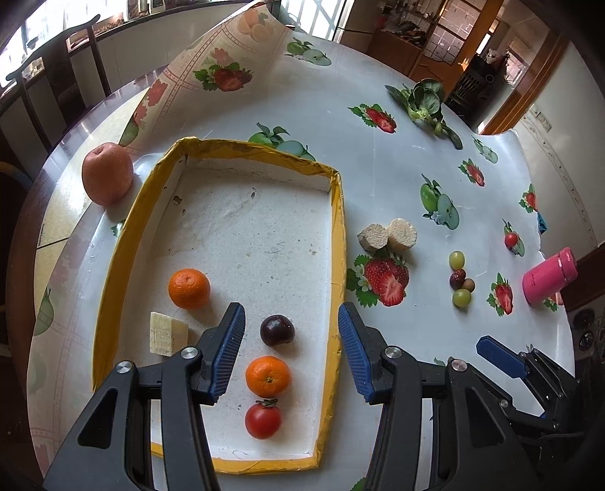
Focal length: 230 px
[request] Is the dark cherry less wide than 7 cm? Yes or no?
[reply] yes
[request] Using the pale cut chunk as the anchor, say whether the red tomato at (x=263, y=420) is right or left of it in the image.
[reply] right
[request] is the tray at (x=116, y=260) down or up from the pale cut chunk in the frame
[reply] up
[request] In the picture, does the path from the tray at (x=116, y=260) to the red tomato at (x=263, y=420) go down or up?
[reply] down
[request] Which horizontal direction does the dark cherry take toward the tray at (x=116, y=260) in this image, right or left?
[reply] left
